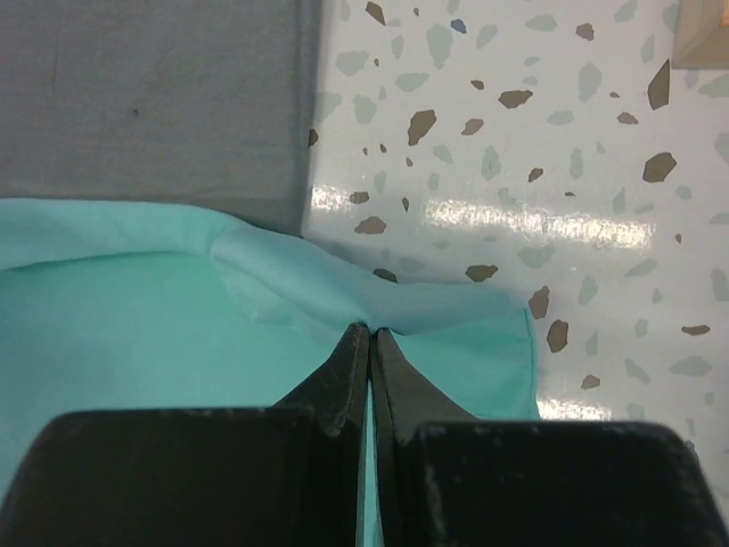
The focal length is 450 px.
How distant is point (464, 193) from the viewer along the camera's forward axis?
0.281 metres

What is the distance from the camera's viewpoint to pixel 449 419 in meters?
0.033

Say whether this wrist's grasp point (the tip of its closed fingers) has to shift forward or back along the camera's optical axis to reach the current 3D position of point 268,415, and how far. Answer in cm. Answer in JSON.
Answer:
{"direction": "back", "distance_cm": 11.6}

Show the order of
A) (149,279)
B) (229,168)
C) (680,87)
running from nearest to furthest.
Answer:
(680,87) < (229,168) < (149,279)

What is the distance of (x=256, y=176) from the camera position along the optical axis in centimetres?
29.4

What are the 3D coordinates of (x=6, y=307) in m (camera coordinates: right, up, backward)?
(-0.295, -0.021, -0.355)

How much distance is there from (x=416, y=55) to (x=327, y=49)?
60mm

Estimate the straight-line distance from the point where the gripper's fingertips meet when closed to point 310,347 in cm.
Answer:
16.3

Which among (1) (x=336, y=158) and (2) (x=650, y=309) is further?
(1) (x=336, y=158)

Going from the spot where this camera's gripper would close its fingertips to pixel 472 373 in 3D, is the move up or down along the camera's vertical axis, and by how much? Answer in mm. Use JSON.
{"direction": "down", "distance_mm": 39}

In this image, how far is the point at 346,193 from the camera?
11.77 inches

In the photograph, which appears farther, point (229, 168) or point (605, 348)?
point (229, 168)

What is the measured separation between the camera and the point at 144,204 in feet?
0.999

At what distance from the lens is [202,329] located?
1.060ft

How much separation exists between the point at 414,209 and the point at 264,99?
0.391 ft

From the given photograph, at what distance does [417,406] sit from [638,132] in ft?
0.824

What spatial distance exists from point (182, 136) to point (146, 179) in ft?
0.134

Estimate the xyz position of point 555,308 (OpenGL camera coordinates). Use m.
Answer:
(0.111, -0.017, -0.274)

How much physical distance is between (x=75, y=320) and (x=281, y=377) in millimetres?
178

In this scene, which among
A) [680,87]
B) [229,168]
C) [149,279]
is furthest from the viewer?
[149,279]

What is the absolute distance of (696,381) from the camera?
25.8cm

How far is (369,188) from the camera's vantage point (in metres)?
0.295

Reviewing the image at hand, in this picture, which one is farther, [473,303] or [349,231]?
[349,231]

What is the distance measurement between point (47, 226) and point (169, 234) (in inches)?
3.85

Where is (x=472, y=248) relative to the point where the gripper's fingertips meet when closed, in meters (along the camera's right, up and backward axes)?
(0.063, 0.038, -0.133)

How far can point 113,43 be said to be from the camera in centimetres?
31.0

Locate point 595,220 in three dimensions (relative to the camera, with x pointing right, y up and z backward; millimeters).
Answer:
(131, 36, -264)
